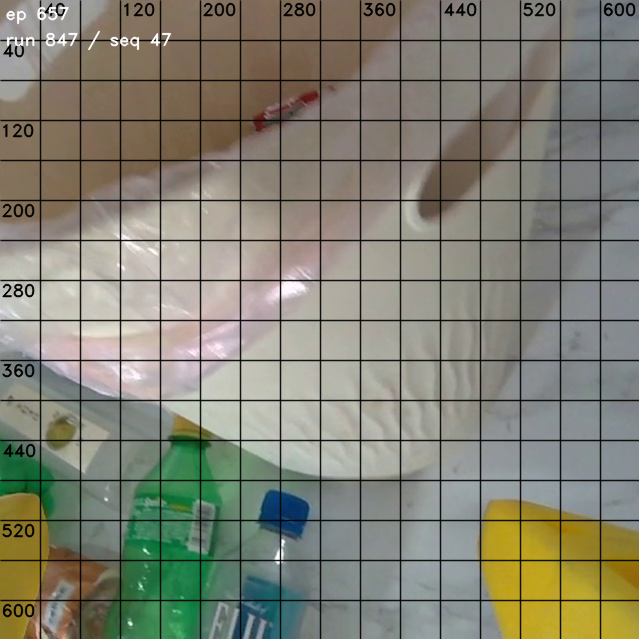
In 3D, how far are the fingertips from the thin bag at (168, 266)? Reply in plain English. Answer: Measured at the fingertips, my distance to the thin bag at (168, 266) is 5.6 centimetres.
